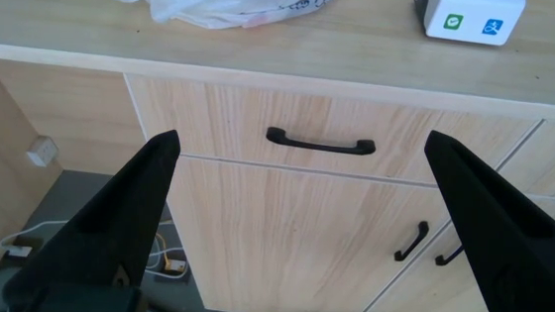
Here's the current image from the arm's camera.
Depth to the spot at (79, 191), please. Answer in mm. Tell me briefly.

The camera is 1307mm from the spot at (79, 191).

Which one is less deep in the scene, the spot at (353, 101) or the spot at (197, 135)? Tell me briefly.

Should be the spot at (353, 101).

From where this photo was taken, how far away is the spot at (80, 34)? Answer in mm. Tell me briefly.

Close to 356mm.

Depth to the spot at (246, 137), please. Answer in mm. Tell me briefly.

Somewhere near 385mm.

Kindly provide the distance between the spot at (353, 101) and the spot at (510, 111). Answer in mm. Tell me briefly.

153mm or so.

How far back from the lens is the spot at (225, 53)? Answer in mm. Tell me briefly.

340mm, roughly.

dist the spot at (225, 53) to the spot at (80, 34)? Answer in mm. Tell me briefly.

Around 160mm, point to point.

